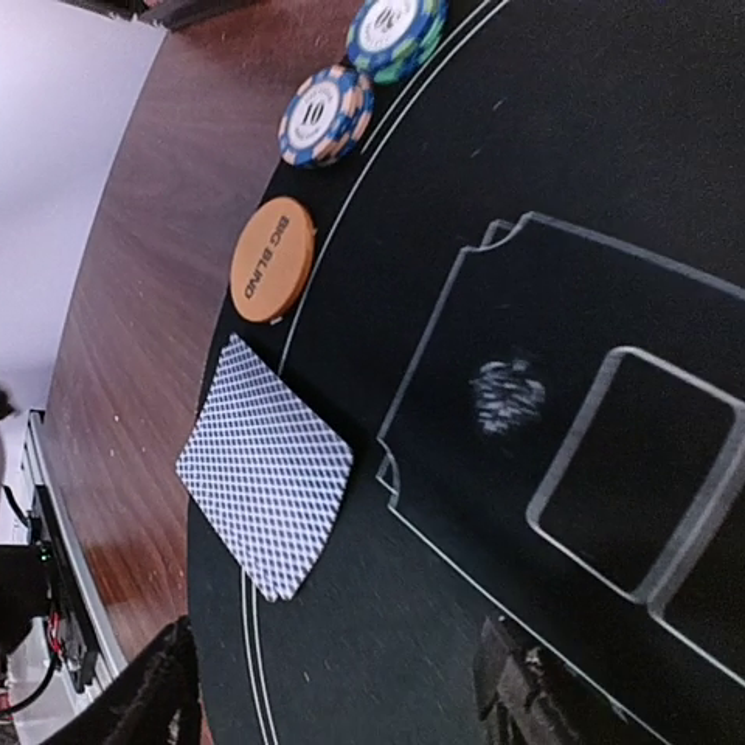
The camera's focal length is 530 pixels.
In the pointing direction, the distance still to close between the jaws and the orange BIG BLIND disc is 0.13 metres.
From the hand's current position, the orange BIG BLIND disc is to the left.
